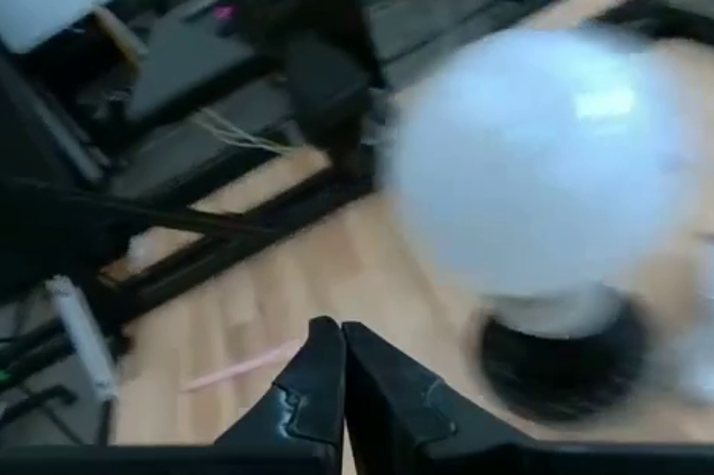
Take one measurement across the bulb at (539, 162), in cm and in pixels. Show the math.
Physical size: about 5.6 cm
Edge pixels: (494, 36), (583, 285)
Apparent size = sqrt((583 - 494)^2 + (285 - 36)^2) = 264 px
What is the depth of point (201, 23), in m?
0.94
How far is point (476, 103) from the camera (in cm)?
9.7
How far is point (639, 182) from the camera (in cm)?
9.3
